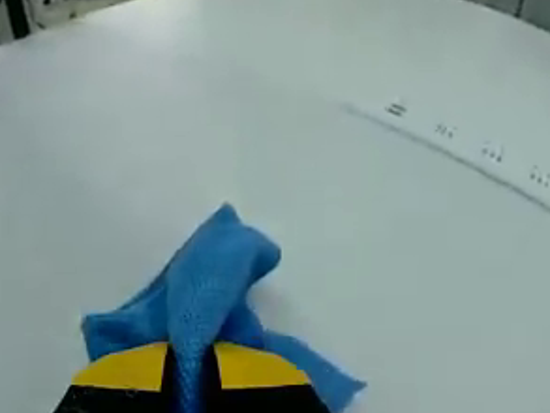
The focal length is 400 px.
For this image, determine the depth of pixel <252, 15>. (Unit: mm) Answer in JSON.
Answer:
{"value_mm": 486}
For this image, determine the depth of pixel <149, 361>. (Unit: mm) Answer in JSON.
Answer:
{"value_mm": 94}
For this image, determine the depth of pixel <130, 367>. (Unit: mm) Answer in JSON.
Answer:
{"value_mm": 90}
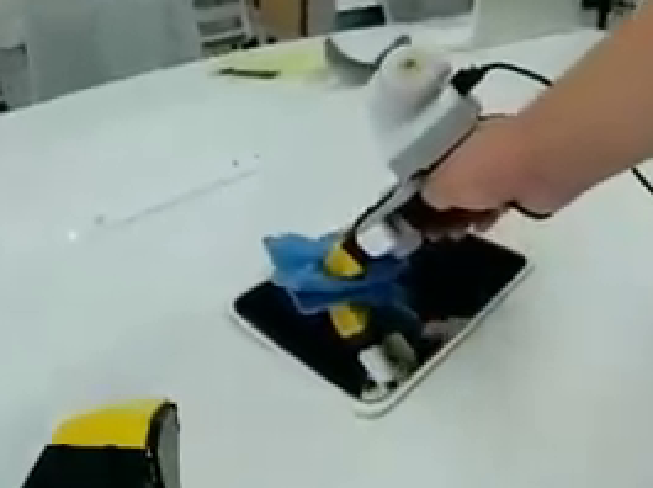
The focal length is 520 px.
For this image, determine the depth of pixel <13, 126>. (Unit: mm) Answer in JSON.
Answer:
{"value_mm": 850}
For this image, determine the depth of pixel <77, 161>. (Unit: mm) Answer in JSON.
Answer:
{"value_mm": 700}
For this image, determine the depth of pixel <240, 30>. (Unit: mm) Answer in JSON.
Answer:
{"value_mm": 3197}
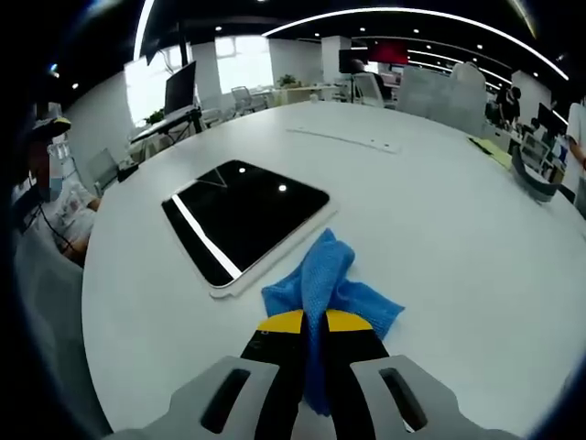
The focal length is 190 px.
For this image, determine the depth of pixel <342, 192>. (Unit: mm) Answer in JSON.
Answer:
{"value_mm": 232}
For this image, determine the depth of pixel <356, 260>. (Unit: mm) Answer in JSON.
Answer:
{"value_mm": 157}
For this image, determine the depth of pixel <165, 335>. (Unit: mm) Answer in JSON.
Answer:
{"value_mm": 108}
